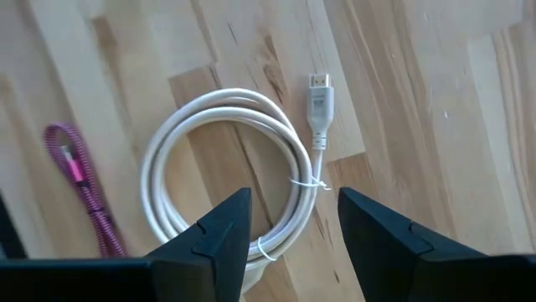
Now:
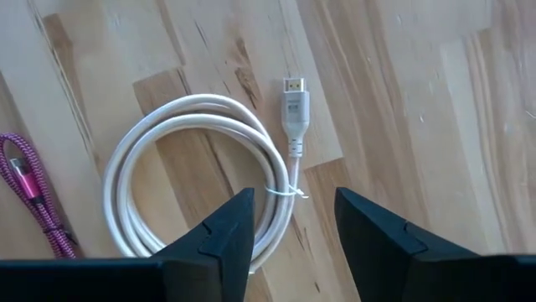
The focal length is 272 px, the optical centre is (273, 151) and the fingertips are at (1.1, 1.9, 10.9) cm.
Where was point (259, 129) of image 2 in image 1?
[284, 122]
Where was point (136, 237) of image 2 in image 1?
[168, 221]
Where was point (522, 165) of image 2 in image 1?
out of view
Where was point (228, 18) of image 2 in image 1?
[257, 18]
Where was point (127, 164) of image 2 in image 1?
[161, 154]
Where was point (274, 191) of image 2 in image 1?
[297, 182]
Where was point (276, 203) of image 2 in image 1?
[300, 193]
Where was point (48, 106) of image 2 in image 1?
[94, 99]
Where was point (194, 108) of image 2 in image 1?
[224, 102]
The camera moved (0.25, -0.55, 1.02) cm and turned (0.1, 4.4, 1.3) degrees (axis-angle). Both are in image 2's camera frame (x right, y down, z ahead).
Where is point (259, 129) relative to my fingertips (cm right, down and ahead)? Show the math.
In image 1: (284, 122)
Lens distortion: small
Without the rotation = (284, 122) rotated by (-0.1, -4.4, -1.3) degrees = (262, 122)
Disparity in y = 122 − 129 = -7 px, too small to triangulate
Depth ≈ 19.5 cm
Right of the camera = (x − centre x) × depth ÷ focal length = (259 − 273) × 19.5 ÷ 272 = -1.0 cm
Down from the camera = (y − centre y) × depth ÷ focal length = (129 − 151) × 19.5 ÷ 272 = -1.6 cm
Offset = (right, down, depth) − fingertips = (-1.0, -1.6, 19.5) − (1.1, 1.9, 10.9) = (-2.1, -3.5, 8.6) cm
Between the fingers? no
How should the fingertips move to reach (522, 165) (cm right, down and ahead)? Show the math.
In image 1: out of view, so can't triangulate
Depth ≈ 20.7 cm
Right of the camera ≈ 19.2 cm
Down from the camera ≈ 1.1 cm
Offset = (right, down, depth) − fingertips = (19.2, 1.1, 20.7) − (1.1, 1.9, 10.9) = (18.1, -0.8, 9.8) cm
Between the fingers? no
